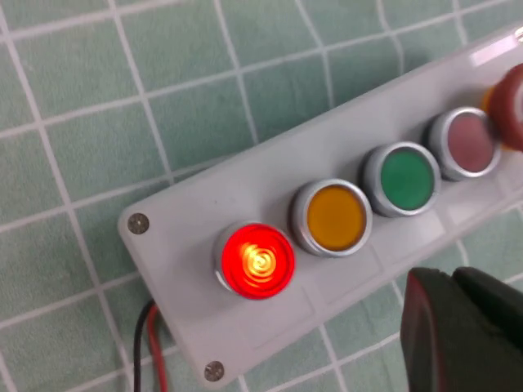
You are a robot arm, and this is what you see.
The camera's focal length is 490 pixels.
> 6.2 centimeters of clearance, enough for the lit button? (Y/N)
Y
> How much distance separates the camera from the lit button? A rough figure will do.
16 centimeters
